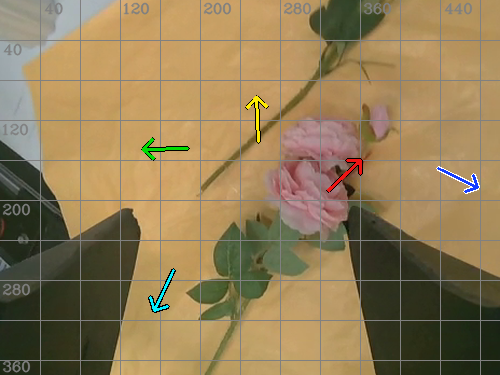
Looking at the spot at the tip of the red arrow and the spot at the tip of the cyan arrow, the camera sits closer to the spot at the tip of the red arrow.
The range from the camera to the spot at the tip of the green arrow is 0.483 metres.
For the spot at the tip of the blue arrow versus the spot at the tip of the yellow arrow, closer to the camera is the spot at the tip of the blue arrow.
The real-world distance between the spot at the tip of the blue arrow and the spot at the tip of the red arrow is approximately 0.102 metres.
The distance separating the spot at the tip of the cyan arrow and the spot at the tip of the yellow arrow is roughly 0.265 metres.
